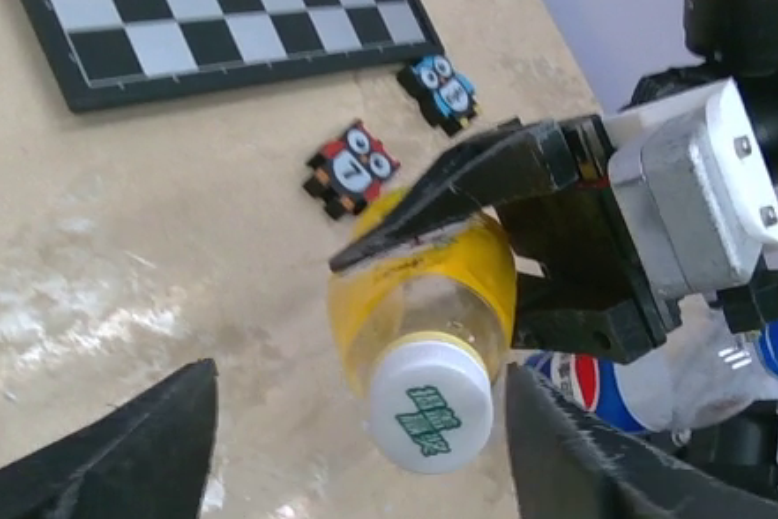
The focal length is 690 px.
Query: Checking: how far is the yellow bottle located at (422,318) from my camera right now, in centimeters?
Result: approximately 19.1 cm
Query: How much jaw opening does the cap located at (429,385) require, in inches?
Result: approximately 1.2 in
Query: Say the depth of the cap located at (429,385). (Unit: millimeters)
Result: approximately 166 mm
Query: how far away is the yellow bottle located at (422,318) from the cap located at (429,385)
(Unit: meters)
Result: approximately 0.028 m
